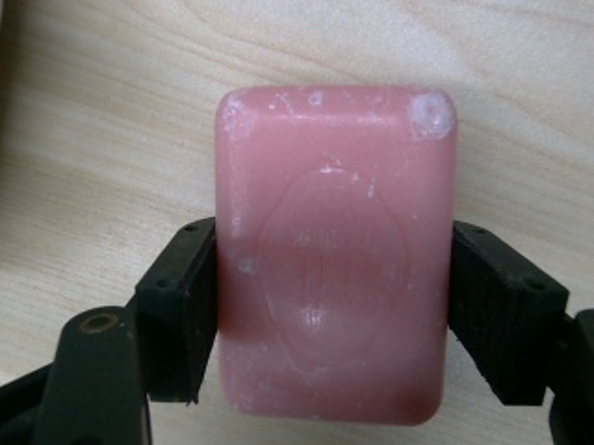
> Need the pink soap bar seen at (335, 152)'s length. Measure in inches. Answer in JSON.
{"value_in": 2.7}
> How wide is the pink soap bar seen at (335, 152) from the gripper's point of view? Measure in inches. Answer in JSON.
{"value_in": 1.8}
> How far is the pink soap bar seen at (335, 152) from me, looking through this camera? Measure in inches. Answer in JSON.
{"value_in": 3.0}
